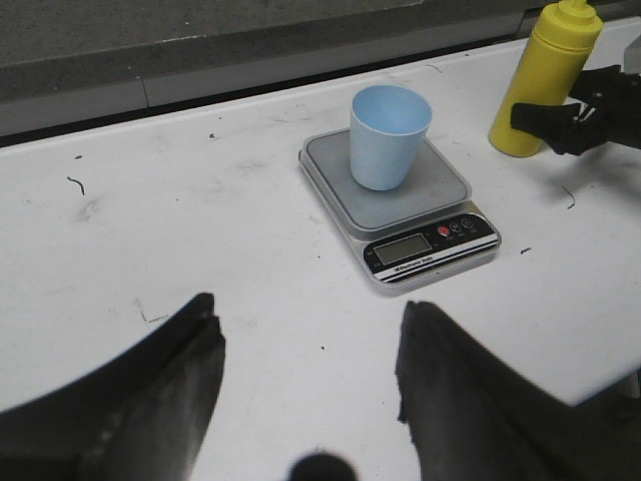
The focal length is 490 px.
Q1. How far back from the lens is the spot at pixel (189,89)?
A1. 24.1 inches

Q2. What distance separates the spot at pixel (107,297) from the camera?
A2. 17.2 inches

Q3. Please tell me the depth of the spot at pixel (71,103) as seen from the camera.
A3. 22.0 inches

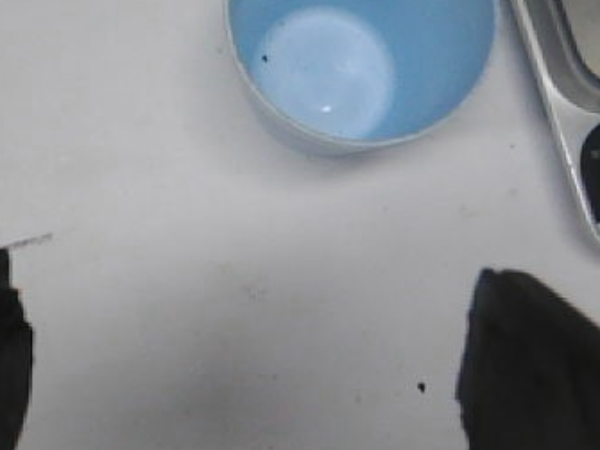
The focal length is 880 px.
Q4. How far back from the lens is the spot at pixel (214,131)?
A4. 12.3 inches

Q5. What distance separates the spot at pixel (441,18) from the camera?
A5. 10.8 inches

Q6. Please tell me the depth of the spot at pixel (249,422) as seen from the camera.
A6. 12.0 inches

